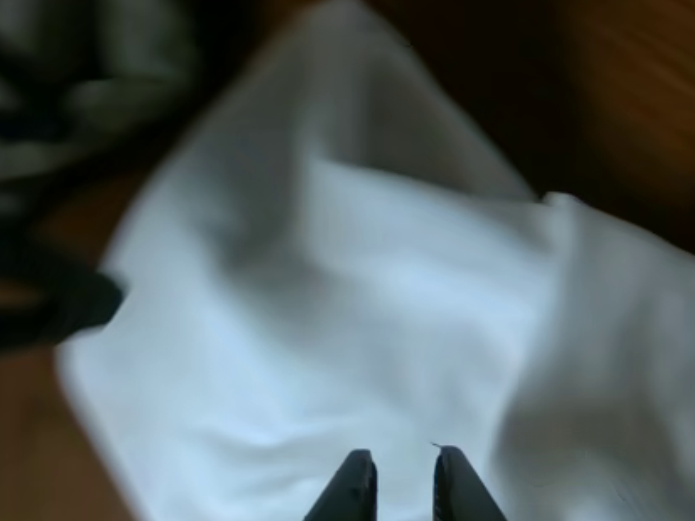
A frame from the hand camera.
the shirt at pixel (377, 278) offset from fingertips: Left 9 mm, then up 2 mm, then forward 89 mm.
